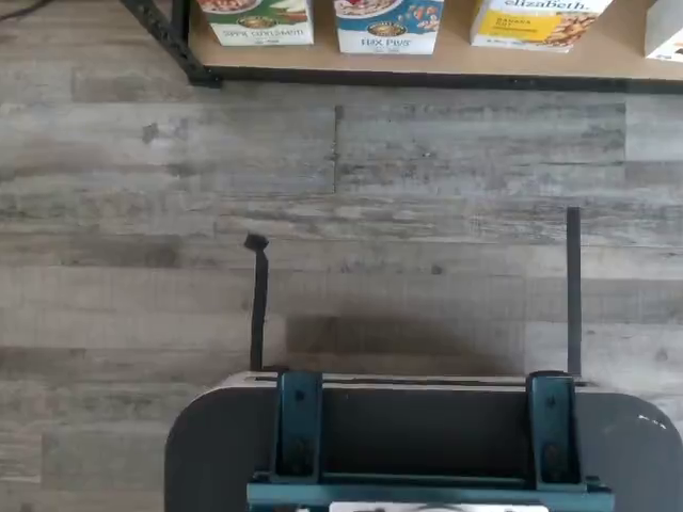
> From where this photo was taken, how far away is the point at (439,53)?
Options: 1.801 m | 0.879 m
0.879 m
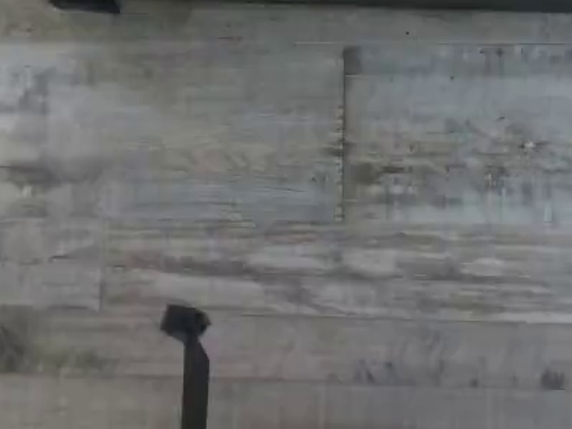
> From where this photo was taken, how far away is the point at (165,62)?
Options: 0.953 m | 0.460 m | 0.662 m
0.662 m
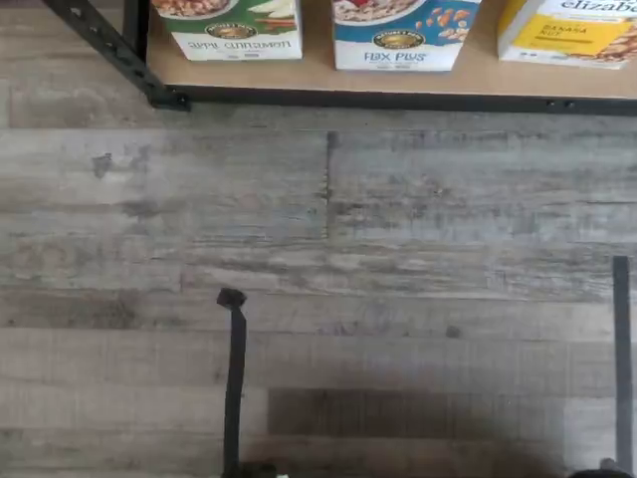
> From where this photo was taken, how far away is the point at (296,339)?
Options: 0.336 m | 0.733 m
0.733 m
